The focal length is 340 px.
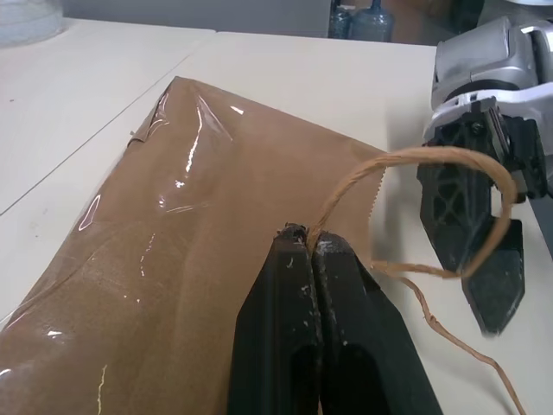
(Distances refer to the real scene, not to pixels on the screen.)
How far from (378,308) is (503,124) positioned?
0.452ft

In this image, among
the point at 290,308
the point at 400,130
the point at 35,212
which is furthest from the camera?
the point at 400,130

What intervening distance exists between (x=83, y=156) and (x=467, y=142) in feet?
0.996

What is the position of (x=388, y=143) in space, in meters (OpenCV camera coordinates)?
(0.101, -0.061, 0.307)

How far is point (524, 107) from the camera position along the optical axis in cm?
16.0

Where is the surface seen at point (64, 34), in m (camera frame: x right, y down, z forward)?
(-0.361, -0.305, 0.576)

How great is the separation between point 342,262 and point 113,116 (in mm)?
361

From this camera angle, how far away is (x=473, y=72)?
0.628 ft

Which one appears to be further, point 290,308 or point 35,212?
point 35,212

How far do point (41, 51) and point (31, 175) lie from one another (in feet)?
1.131

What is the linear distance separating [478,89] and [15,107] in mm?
453

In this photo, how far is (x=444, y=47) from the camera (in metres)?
0.218

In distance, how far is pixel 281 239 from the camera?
8.4 centimetres

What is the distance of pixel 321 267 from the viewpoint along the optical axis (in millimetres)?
73

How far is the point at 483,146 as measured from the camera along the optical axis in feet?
0.508

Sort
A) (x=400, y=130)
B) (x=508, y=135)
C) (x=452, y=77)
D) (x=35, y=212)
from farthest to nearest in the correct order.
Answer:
(x=400, y=130)
(x=35, y=212)
(x=452, y=77)
(x=508, y=135)

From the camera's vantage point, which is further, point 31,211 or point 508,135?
point 31,211

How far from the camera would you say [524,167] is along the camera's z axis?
0.147 meters

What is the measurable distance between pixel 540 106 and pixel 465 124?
0.113 feet

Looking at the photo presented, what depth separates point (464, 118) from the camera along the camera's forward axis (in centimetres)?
16.4

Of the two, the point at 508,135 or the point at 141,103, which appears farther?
the point at 141,103

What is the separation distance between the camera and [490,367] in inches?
6.57

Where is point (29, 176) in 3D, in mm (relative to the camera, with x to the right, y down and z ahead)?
(-210, -31, 290)
